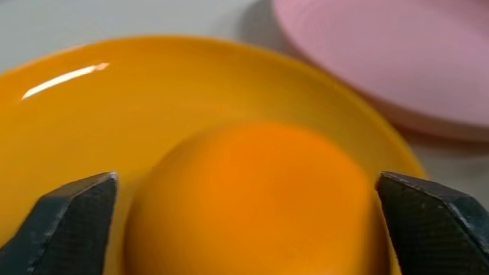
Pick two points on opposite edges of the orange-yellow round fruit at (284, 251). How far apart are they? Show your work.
Physical size ≈ 5.9 cm
Edge pixels: (125, 251), (381, 251)
Apparent size = 381 - 125 = 256 px
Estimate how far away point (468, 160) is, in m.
0.179
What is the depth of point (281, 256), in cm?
7.7
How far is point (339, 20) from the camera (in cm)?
26.0
